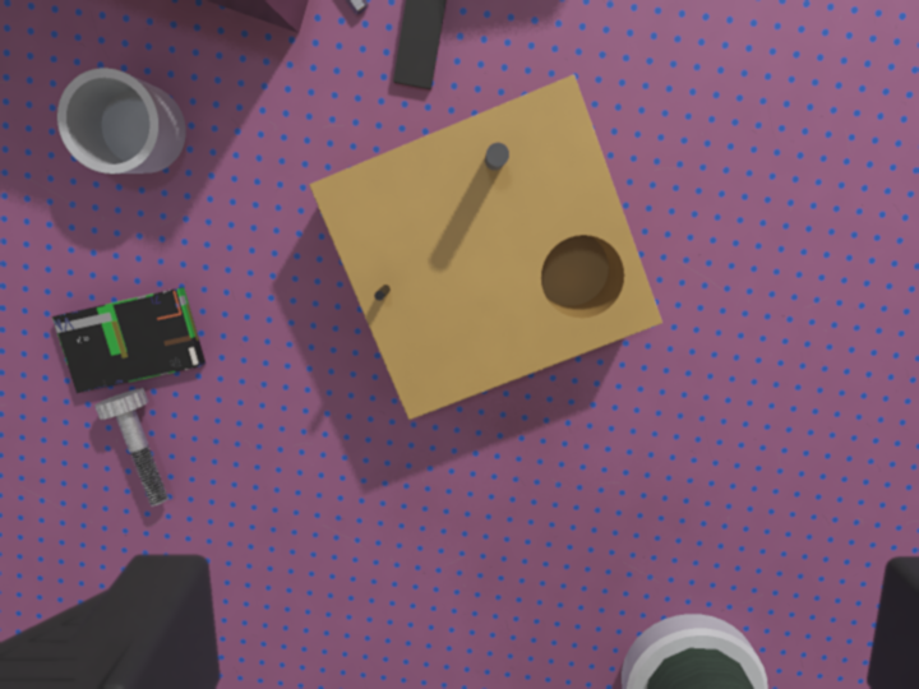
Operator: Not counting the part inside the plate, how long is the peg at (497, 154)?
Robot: 48 millimetres
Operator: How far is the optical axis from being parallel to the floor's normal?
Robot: 11 degrees
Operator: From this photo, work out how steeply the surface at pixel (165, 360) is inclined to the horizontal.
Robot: 0 degrees
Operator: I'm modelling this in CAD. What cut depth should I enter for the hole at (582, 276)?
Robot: 49 millimetres
